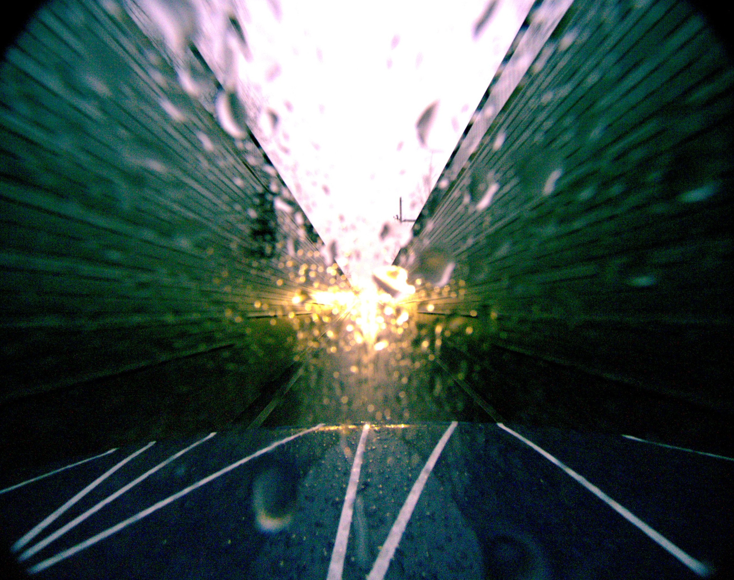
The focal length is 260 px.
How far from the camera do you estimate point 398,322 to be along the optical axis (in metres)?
12.9

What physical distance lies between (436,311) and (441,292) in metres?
0.85

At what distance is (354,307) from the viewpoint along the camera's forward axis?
971 inches

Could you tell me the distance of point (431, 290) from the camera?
354 inches

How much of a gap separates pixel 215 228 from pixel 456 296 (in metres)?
5.38

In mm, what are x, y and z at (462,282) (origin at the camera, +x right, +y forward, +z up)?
(2216, 6062, 250)

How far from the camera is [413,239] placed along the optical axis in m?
13.6

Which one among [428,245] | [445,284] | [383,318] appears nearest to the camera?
[445,284]

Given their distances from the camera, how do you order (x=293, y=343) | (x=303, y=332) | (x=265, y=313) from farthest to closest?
(x=303, y=332)
(x=293, y=343)
(x=265, y=313)

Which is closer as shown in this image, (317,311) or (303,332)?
(303,332)

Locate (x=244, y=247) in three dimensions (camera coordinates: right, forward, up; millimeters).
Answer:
(-2666, 5532, 975)

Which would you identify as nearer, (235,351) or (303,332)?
(235,351)

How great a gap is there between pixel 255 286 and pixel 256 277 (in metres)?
0.26

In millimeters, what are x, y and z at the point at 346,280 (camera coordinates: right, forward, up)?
(-2871, 33447, 1592)

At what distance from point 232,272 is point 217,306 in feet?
2.61

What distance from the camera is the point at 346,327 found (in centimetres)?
1208

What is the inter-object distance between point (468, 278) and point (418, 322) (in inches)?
230

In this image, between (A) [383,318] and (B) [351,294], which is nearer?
(A) [383,318]

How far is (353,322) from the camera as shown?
532 inches

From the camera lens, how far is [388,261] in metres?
45.8

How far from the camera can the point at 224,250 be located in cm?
482

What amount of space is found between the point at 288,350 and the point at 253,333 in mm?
1610

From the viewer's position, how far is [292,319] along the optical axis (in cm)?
892
